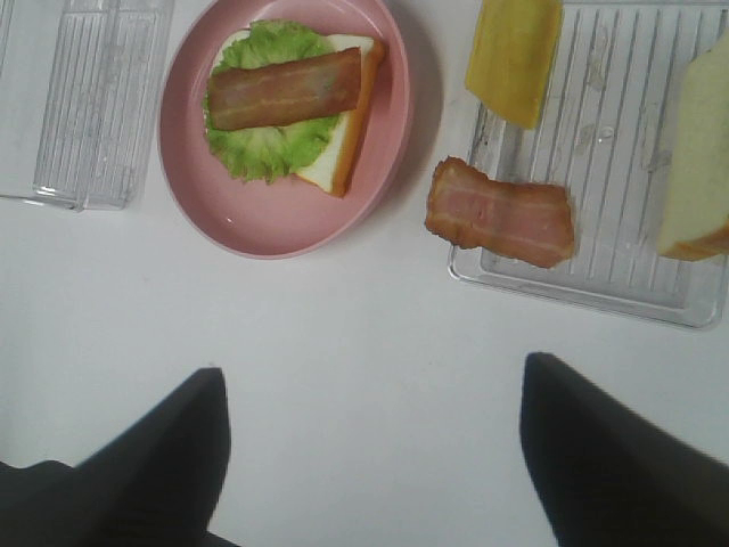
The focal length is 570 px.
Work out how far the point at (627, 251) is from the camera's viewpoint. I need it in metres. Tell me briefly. About 0.328 m from the camera.
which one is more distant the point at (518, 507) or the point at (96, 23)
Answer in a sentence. The point at (96, 23) is the farther one.
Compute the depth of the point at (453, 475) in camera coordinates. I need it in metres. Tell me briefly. Somewhere near 0.358 m.
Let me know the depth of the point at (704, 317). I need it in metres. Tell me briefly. Approximately 0.311 m.
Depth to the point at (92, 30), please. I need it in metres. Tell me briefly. Depth: 0.511 m.
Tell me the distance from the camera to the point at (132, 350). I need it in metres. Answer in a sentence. The depth is 0.473 m.
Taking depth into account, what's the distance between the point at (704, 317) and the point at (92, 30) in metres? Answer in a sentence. My estimate is 0.524 m.
